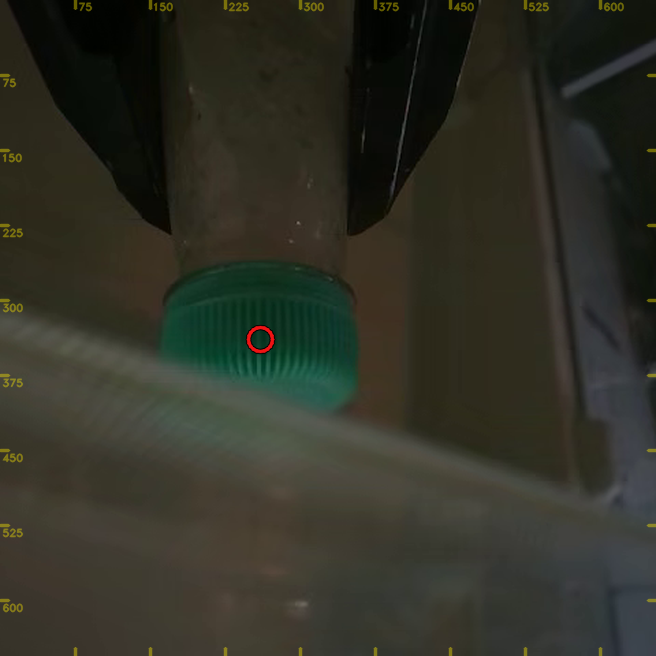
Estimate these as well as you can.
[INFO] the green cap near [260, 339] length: 2.7 cm
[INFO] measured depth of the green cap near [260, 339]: 6.9 cm
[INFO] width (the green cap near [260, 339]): 1.7 cm
